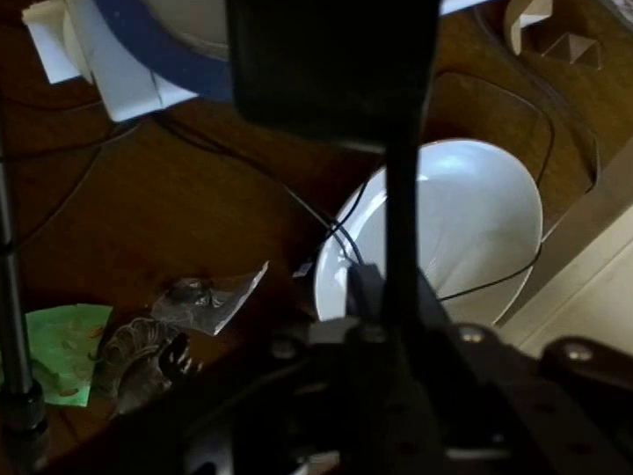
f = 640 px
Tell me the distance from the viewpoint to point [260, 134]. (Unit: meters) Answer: 0.478 meters
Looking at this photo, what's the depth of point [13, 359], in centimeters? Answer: 43.5 centimeters
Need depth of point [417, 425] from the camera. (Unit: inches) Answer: 3.7 inches
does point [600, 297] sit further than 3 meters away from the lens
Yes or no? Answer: No
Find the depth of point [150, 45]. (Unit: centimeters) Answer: 19.9 centimeters
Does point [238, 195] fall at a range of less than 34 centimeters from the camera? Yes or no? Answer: No
